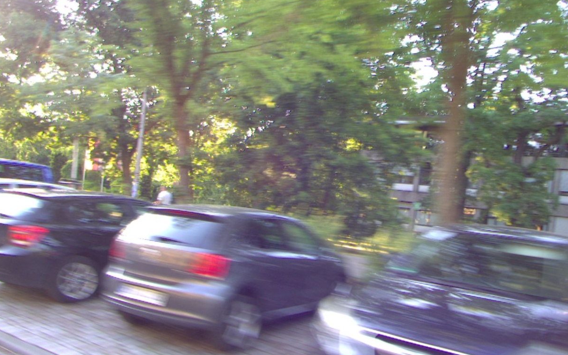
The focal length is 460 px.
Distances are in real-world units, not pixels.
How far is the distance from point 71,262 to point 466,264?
192 inches

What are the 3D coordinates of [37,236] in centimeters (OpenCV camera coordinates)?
(-301, 71, 591)

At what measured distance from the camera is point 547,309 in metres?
3.05

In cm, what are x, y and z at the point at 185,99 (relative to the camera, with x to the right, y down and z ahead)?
(-234, -178, 1165)

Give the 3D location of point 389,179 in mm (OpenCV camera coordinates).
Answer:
(4267, 78, 18546)

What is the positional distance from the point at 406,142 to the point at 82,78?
1239 cm

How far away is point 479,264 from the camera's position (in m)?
4.95

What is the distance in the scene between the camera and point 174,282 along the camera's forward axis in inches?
181

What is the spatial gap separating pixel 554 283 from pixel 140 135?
2589 centimetres

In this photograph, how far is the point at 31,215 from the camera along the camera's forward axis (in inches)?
232

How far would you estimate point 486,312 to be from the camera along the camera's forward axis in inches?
114

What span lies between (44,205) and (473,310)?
5344 millimetres

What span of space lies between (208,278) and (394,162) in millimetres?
15140

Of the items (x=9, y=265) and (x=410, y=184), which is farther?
(x=410, y=184)

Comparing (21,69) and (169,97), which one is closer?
(169,97)

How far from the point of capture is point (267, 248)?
523cm

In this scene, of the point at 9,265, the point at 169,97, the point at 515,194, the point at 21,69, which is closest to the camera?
the point at 9,265

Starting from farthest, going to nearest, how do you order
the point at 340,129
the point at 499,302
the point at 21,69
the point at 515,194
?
1. the point at 515,194
2. the point at 21,69
3. the point at 340,129
4. the point at 499,302

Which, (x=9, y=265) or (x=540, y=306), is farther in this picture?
(x=9, y=265)

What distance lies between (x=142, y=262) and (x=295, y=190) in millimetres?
13720

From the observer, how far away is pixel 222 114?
1987 cm

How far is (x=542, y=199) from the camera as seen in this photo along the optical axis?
86.0 ft

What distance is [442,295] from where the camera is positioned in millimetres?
3330
